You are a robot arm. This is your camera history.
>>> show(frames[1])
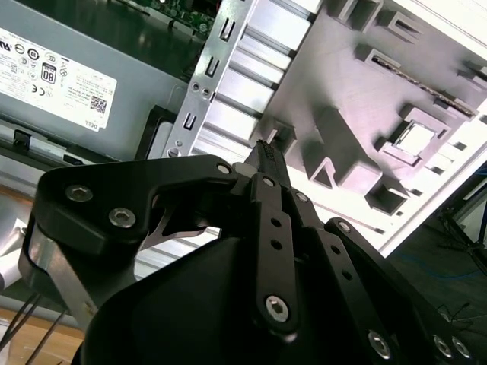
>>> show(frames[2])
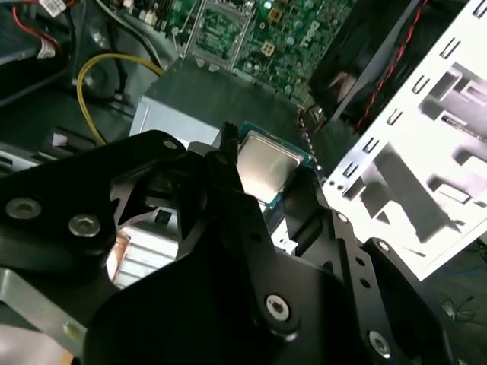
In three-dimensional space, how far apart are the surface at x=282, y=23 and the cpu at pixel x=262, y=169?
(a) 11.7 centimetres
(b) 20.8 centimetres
(b) 20.8 centimetres
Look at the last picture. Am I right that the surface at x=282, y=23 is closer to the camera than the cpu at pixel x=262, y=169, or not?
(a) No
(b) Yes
(a) No
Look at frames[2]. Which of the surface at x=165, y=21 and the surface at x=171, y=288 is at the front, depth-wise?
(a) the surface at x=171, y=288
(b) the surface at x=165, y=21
(a) the surface at x=171, y=288
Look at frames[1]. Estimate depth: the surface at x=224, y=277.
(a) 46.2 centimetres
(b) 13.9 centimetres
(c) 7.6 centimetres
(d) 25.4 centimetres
(c) 7.6 centimetres
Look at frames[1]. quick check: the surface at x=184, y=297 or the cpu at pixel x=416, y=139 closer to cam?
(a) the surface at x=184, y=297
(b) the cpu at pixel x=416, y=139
(a) the surface at x=184, y=297
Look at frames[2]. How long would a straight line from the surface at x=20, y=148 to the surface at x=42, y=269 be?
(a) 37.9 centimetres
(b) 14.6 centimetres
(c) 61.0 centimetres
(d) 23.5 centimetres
(d) 23.5 centimetres
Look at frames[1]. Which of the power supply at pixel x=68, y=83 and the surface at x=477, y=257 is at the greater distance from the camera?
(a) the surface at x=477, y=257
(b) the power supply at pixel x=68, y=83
(a) the surface at x=477, y=257
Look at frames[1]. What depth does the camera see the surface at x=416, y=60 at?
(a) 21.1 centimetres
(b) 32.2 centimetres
(b) 32.2 centimetres
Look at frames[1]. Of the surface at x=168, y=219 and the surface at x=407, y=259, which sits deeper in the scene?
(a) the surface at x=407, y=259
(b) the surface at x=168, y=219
(a) the surface at x=407, y=259
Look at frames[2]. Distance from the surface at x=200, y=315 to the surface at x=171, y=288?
0.9 centimetres
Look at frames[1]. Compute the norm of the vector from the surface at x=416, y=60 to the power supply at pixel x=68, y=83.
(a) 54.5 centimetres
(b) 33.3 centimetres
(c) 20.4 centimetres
(b) 33.3 centimetres
